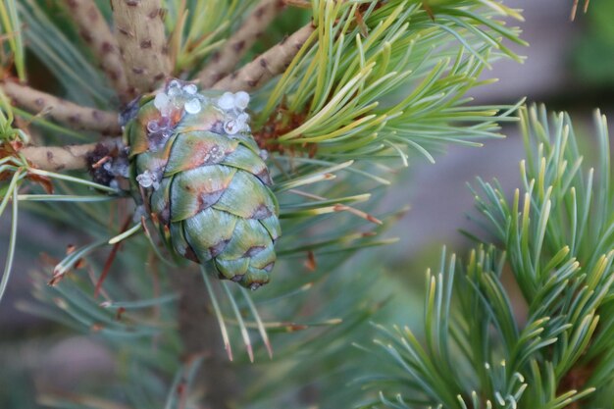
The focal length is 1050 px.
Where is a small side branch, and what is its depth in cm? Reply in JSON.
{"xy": [64, 155], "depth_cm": 28.6}
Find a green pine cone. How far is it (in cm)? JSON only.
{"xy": [205, 179], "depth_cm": 26.4}
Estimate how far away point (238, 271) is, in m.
0.268
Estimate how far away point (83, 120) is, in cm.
30.5
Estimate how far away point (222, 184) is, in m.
0.264
